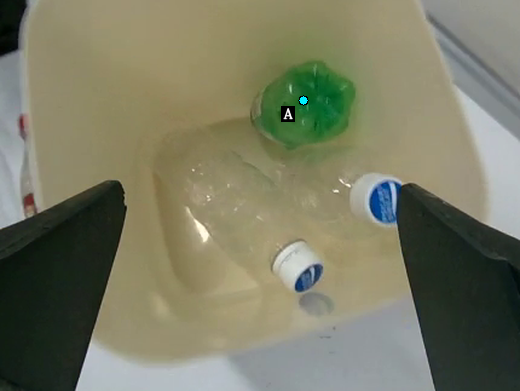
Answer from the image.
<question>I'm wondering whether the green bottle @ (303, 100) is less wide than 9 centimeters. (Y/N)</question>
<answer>Y</answer>
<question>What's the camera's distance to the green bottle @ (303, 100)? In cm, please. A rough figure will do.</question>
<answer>Relative to the camera, the green bottle @ (303, 100) sits at a depth of 35 centimeters.</answer>
